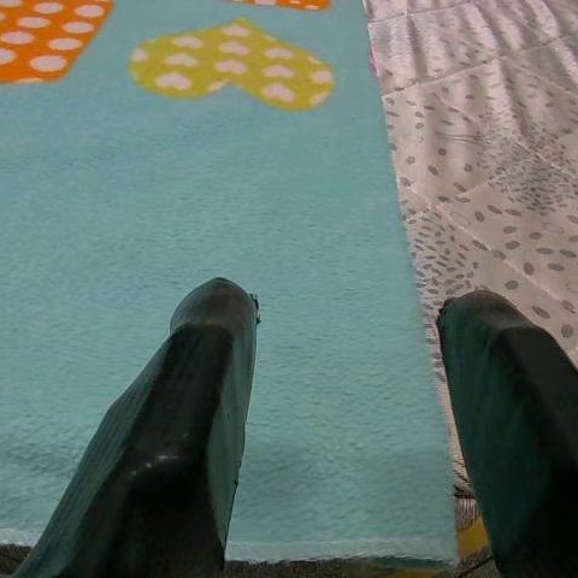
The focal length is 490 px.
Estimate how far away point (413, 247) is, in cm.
23.7
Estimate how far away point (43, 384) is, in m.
0.16
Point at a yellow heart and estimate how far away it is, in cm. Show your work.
Pixel: (182, 65)
Edge pixels: (135, 49), (330, 71)
Apparent span = √((330 - 135)² + (71 - 49)²) = 196 px
True span ≈ 12.9 cm
Distance = focal length · true span / apparent span = 490 · 12.9 / 196 = 32.2 cm
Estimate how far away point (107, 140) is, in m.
0.24
